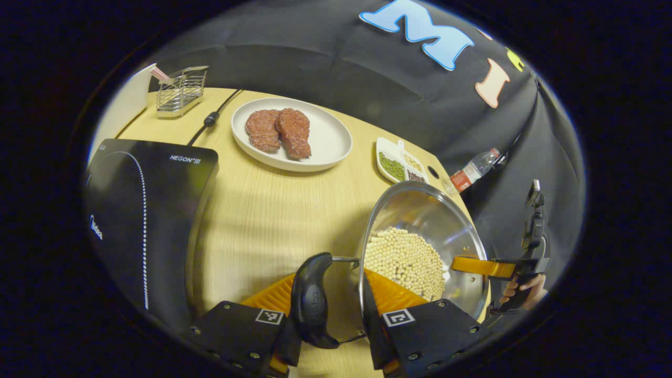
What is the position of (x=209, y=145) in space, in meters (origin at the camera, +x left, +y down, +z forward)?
(0.186, -0.080, 0.187)

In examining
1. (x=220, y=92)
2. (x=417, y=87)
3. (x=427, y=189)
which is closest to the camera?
(x=427, y=189)

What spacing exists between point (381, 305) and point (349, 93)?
50.3cm

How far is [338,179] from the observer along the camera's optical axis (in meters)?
0.259

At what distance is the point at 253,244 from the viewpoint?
0.147m

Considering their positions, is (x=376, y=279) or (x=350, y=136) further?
(x=350, y=136)

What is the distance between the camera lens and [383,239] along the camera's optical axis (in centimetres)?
20.6

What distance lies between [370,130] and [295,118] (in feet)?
0.829

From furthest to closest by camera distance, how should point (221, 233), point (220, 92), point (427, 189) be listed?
1. point (220, 92)
2. point (427, 189)
3. point (221, 233)

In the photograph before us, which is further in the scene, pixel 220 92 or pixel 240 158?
pixel 220 92

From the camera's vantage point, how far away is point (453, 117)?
0.461 metres

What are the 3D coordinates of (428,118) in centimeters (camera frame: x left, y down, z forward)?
(-33.2, -30.3, 47.5)

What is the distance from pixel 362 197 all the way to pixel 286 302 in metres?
0.207

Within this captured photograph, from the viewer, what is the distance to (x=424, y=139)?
56.4 centimetres

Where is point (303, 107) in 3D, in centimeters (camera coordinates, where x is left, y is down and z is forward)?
(6.7, -20.6, 30.6)

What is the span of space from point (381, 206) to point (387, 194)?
1.6 cm

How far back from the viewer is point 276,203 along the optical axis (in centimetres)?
18.8

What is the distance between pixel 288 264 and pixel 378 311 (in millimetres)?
109

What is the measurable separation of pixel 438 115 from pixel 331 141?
468 mm

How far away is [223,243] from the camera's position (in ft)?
0.431

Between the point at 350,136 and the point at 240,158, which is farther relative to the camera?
the point at 350,136

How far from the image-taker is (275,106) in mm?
286

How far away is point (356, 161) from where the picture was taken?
12.26 inches
